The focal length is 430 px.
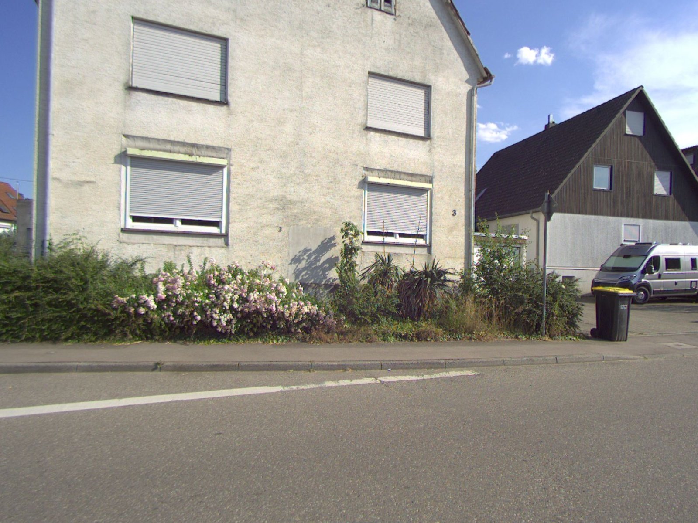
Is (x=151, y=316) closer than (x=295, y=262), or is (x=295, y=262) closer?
(x=151, y=316)

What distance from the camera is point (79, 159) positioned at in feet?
27.9

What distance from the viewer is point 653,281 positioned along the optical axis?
57.8 ft

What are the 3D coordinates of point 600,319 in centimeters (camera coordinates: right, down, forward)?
(542, 121, 905)

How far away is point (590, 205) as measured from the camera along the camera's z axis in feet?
67.7

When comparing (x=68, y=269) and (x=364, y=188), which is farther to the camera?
(x=364, y=188)

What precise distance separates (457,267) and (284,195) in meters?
5.10

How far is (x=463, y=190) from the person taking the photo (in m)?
12.0

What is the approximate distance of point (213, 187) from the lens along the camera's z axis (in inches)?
373

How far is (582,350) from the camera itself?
23.3 ft

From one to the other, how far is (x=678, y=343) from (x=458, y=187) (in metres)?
6.15

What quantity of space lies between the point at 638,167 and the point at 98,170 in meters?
23.6

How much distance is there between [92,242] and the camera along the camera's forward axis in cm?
855

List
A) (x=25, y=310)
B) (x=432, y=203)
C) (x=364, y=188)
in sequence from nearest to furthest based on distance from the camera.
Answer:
(x=25, y=310), (x=364, y=188), (x=432, y=203)

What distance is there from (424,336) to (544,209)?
3.59 m

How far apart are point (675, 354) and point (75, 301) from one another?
1045 centimetres

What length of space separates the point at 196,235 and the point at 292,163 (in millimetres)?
2689

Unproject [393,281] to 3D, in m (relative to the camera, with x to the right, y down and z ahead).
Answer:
(0.96, 0.42, 9.17)

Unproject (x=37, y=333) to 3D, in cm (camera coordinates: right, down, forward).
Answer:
(-482, 107, 686)

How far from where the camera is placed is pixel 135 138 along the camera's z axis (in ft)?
29.2

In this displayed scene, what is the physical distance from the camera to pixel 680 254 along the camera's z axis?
716 inches

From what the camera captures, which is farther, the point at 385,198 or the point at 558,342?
the point at 385,198

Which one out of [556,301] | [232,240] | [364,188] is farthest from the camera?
[364,188]
